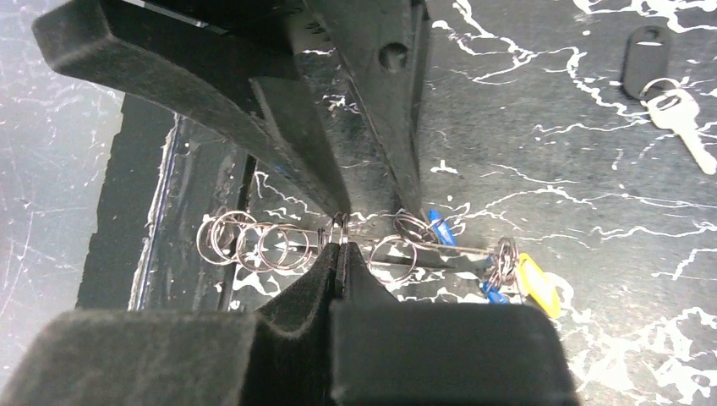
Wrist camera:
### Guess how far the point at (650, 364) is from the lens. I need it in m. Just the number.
0.202

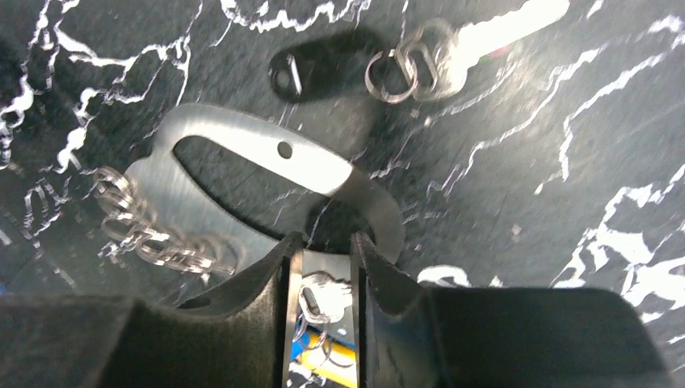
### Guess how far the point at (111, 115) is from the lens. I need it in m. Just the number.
0.167

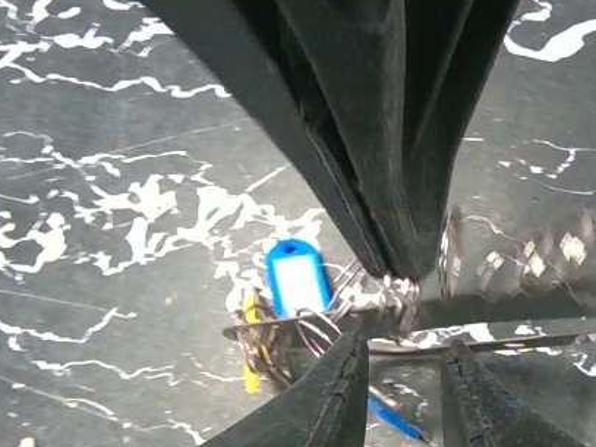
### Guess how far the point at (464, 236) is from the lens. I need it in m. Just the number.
0.252

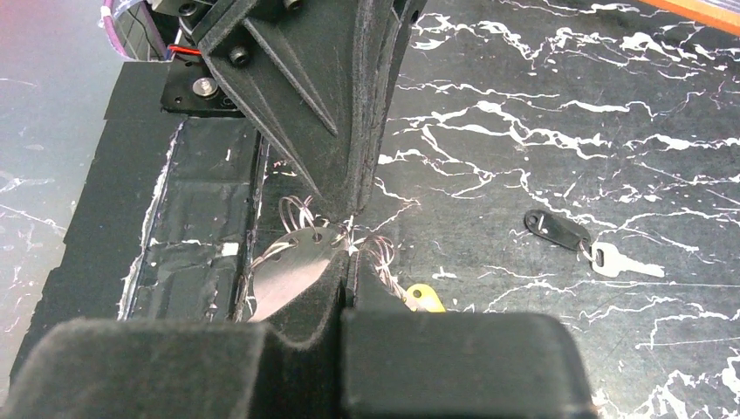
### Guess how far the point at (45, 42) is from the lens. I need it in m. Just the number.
0.334

